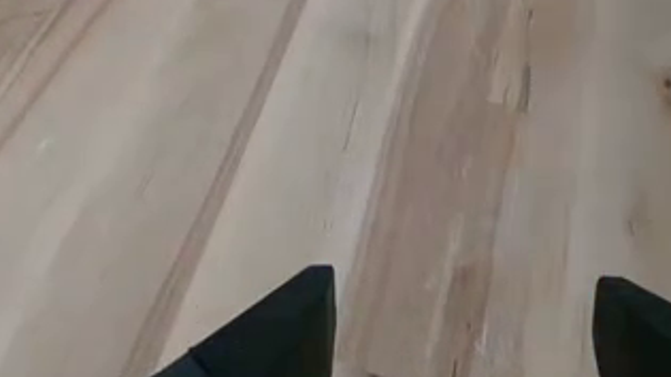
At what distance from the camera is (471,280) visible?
0.256m

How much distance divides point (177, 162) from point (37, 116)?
5.2 cm

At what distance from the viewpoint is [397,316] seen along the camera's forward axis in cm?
24.5

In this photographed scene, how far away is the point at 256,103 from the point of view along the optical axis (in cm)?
27.5

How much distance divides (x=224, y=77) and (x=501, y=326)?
144mm

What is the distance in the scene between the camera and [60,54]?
27.2 cm

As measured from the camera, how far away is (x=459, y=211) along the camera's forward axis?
0.267m

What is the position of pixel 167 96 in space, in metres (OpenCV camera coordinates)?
(-0.063, -0.035, 0.270)

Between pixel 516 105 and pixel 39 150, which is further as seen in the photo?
pixel 516 105

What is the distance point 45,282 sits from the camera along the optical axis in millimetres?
234

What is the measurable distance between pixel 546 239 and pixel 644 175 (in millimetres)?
61

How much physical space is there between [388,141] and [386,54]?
1.70 inches

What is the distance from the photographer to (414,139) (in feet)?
0.915

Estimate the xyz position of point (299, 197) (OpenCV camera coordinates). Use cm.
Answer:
(-1.3, 0.3, 26.0)

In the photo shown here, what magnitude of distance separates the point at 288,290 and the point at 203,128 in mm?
180

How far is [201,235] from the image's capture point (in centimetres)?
24.8

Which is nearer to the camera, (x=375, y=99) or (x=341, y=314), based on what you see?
(x=341, y=314)

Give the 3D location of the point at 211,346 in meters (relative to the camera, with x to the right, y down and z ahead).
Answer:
(-0.013, 0.017, 0.078)

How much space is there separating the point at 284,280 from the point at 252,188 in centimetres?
3.7

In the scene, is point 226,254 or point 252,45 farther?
point 252,45

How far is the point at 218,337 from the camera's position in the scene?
8.0cm
